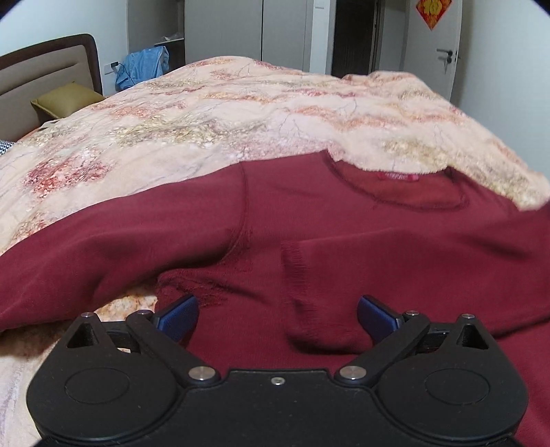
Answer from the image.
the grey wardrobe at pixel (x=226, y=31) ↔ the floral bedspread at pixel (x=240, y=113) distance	2.352 meters
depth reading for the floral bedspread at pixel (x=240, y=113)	0.477 meters
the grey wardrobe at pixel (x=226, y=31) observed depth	1.925 meters
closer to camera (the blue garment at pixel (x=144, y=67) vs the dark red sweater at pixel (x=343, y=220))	The dark red sweater
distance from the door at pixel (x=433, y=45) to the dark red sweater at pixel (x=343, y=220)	2.431 meters
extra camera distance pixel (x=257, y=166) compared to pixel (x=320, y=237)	0.076 meters
